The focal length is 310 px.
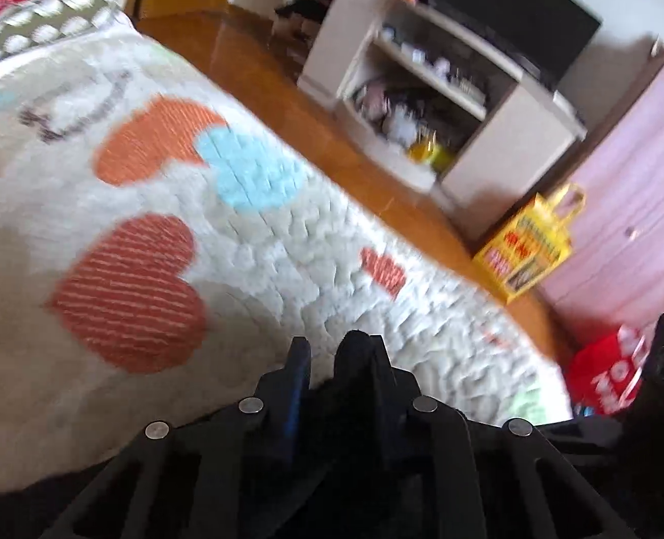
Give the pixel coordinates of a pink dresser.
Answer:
[654, 203]

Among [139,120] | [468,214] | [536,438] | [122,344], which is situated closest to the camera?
[536,438]

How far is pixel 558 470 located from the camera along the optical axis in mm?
50

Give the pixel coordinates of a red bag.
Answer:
(608, 376)

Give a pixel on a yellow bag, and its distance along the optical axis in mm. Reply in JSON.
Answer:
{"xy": [526, 243], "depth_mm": 1105}

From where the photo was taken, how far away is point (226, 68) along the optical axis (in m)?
1.26

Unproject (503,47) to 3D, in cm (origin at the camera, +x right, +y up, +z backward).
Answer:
(70.3, 91.1, -91.6)

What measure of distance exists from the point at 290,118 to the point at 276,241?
126.2 centimetres

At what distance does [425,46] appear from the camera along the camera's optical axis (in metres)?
1.21

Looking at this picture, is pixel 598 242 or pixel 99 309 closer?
pixel 99 309

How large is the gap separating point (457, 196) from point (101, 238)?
141.9 centimetres

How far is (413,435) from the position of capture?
72 mm

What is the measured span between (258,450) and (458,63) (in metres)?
1.63

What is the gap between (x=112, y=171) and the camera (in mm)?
155

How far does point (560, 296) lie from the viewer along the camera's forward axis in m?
1.31

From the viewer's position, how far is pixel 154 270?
0.443 ft

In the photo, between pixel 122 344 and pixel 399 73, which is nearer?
pixel 122 344

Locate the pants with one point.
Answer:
(343, 427)

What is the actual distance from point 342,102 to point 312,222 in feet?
4.80

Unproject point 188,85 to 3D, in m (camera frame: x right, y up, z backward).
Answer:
(-0.126, 0.161, -0.223)

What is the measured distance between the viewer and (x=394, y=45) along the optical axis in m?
1.09
